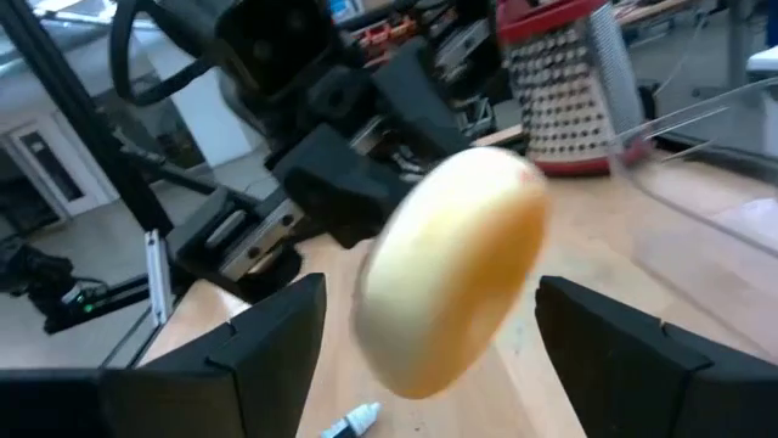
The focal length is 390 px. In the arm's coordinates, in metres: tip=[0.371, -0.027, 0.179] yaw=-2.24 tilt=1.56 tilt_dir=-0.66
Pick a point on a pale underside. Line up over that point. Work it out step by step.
Pale underside: at (456, 268)
Where the gripper would land: (429, 288)
Error right in the picture ≈ 0.009 m
Error up in the picture ≈ -0.013 m (measured parallel to the ground, though from here the point appears above the landing spot)
Picture right, in the arm's axes = (cos(yaw), sin(yaw)) = (cos(-2.24), sin(-2.24)) = (-0.620, -0.784)
Picture up, in the arm's axes = (-sin(yaw), cos(yaw)) = (0.784, -0.620)
Move = error right × picture right + error up × picture up = 0.009 × (-0.620, -0.784) + (-0.013) × (0.784, -0.620) = (-0.016, 0.001) m
Target = tip + move = (0.371, -0.027) + (-0.016, 0.001) = (0.355, -0.026) m
Length of the move = √((-0.016)² + 0.001²) = 0.016 m
Lined up to begin with (within 0.02 m)? 0.016 < 0.02, so yes
